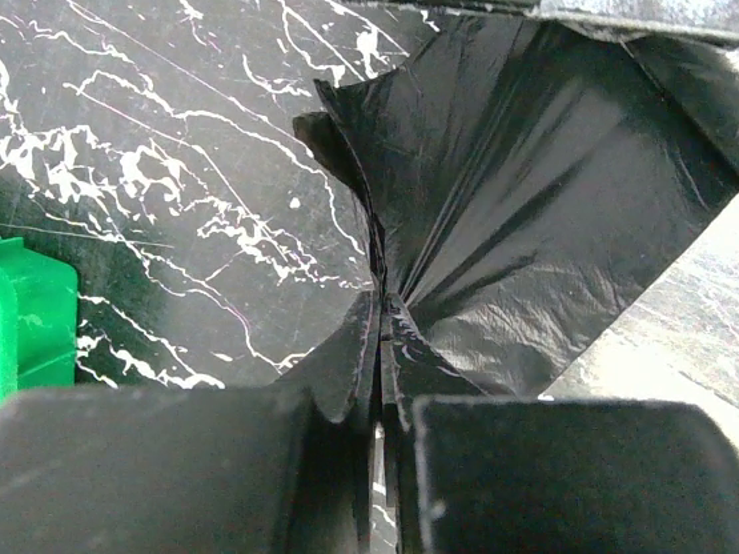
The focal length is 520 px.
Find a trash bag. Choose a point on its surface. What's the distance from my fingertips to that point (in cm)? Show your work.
Where the fingertips would meet: pixel (378, 306), depth ≈ 14.9 cm
Trash bag: pixel (530, 175), depth ≈ 21.6 cm
Ahead = object depth - fingertip depth = 21.6 - 14.9 = 6.7 cm
Right of the fingertips ≈ 6.2 cm
Down from the fingertips ≈ -4.6 cm
Total distance = sqrt(ahead^2 + right^2 + down^2) = sqrt(6.7^2 + 6.2^2 + (-4.6)^2) = 10.2 cm
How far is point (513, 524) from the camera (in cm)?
3.3
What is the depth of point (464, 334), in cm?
23.5
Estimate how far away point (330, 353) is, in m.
0.097
